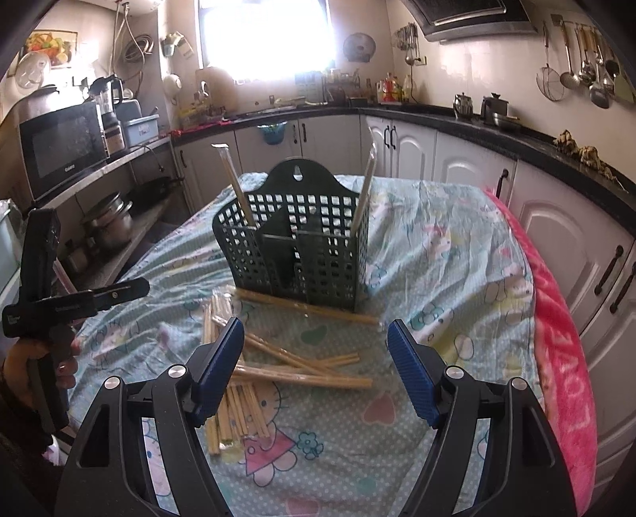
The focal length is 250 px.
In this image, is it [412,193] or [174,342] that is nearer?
[174,342]

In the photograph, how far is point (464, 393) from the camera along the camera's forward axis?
0.197 feet

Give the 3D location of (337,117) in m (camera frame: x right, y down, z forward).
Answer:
(0.139, -0.938, 1.401)

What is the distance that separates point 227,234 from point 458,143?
2.594ft

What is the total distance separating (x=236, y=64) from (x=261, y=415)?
2297 mm

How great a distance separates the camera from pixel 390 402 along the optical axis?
193 millimetres

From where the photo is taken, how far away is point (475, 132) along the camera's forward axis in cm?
54.0

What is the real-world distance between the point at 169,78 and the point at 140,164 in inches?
28.55

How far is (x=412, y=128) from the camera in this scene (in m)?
0.908

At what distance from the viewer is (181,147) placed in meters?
1.308

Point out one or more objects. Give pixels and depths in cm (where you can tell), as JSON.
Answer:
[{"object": "pink towel", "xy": [565, 358]}, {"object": "light blue cartoon-print cloth", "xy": [437, 278], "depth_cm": 31.5}, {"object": "black counter", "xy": [517, 139]}, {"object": "dark green slotted utensil basket", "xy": [294, 247], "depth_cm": 26.1}, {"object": "microwave", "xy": [60, 147]}]

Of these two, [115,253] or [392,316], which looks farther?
[115,253]

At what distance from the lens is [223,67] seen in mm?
1435

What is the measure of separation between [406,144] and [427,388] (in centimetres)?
117.7

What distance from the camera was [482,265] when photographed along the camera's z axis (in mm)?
313

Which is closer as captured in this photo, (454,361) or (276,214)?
(454,361)

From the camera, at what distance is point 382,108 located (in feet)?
3.705

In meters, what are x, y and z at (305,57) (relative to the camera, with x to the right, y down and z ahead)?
(-0.085, -1.719, 1.528)
